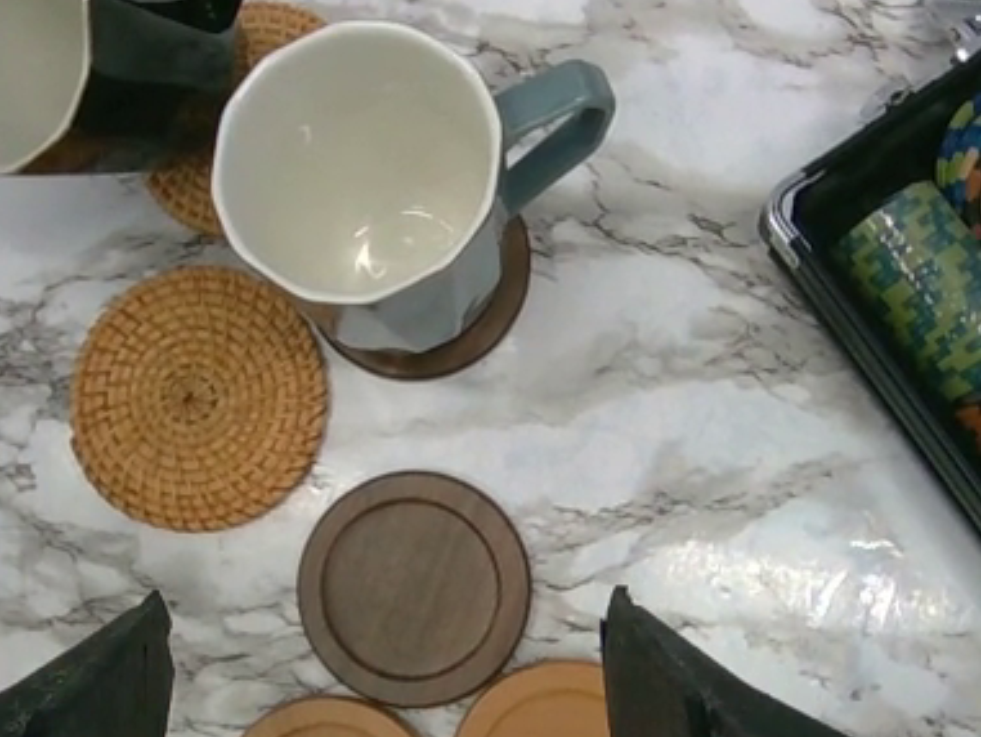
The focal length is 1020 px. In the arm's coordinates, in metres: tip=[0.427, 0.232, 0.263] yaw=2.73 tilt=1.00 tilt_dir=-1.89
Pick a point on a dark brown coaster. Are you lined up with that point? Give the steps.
Dark brown coaster: pixel (415, 583)
Going straight down, the gripper lands at: (498, 626)
Offset right in the picture ≈ -0.031 m
Offset up in the picture ≈ 0.017 m
Picture right, in the arm's axes = (cos(yaw), sin(yaw)) = (cos(2.73), sin(2.73)) = (-0.916, 0.400)
Picture up, in the arm's axes = (-sin(yaw), cos(yaw)) = (-0.400, -0.916)
Move = offset right × picture right + offset up × picture up = -0.031 × (-0.916, 0.400) + 0.017 × (-0.400, -0.916) = (0.022, -0.028) m
Goal = tip + move = (0.427, 0.232) + (0.022, -0.028) = (0.449, 0.204) m
Distance to move = √(0.022² + (-0.028)²) = 0.036 m
Lined up (within 0.02 m)? 0.036 ≥ 0.02, so no
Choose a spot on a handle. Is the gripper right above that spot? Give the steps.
Handle: pixel (570, 94)
Going straight down, the gripper lands at: (498, 626)
Offset right in the picture ≈ 0.031 m
Offset up in the picture ≈ 0.152 m
Picture right, in the arm's axes = (cos(yaw), sin(yaw)) = (cos(2.73), sin(2.73)) = (-0.916, 0.400)
Picture up, in the arm's axes = (-sin(yaw), cos(yaw)) = (-0.400, -0.916)
Move = offset right × picture right + offset up × picture up = 0.031 × (-0.916, 0.400) + 0.152 × (-0.400, -0.916) = (-0.089, -0.127) m
Goal = tip + move = (0.427, 0.232) + (-0.089, -0.127) = (0.338, 0.105) m
Distance to move = √((-0.089)² + (-0.127)²) = 0.155 m
Lined up (within 0.02 m)? 0.155 ≥ 0.02, so no
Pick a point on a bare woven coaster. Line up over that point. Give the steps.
Bare woven coaster: pixel (199, 395)
Going straight down, the gripper lands at: (498, 626)
Offset right in the picture ≈ -0.118 m
Offset up in the picture ≈ 0.093 m
Picture right, in the arm's axes = (cos(yaw), sin(yaw)) = (cos(2.73), sin(2.73)) = (-0.916, 0.400)
Picture up, in the arm's axes = (-sin(yaw), cos(yaw)) = (-0.400, -0.916)
Move = offset right × picture right + offset up × picture up = -0.118 × (-0.916, 0.400) + 0.093 × (-0.400, -0.916) = (0.071, -0.132) m
Goal = tip + move = (0.427, 0.232) + (0.071, -0.132) = (0.498, 0.100) m
Distance to move = √(0.071² + (-0.132)²) = 0.150 m
Lined up already (within 0.02 m)? 0.150 ≥ 0.02, so no
